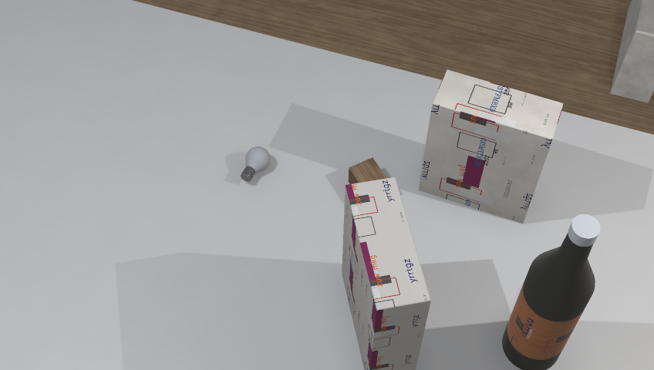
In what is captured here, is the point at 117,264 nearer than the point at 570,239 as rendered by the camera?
No

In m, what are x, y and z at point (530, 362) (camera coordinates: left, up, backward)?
(-0.259, -0.227, -1.152)

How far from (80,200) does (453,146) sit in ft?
1.789

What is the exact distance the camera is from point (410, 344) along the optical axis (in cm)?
107.6

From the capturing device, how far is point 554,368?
46.34 inches

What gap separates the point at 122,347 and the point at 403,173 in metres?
0.476

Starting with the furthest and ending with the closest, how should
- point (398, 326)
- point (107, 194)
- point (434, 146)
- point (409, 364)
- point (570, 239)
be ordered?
point (107, 194), point (434, 146), point (409, 364), point (398, 326), point (570, 239)

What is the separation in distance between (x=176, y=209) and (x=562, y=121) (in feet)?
1.994

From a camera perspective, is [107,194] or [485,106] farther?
[107,194]

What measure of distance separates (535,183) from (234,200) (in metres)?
0.429

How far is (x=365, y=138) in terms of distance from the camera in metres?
1.385

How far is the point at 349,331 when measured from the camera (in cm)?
120.4

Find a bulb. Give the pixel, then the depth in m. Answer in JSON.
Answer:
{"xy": [255, 162], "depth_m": 1.322}

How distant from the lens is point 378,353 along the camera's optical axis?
3.537ft

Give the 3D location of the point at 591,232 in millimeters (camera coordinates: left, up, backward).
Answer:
(-276, -49, -941)

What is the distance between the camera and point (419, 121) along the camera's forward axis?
140.4cm

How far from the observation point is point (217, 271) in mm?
1254

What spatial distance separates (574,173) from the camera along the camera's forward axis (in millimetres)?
1351
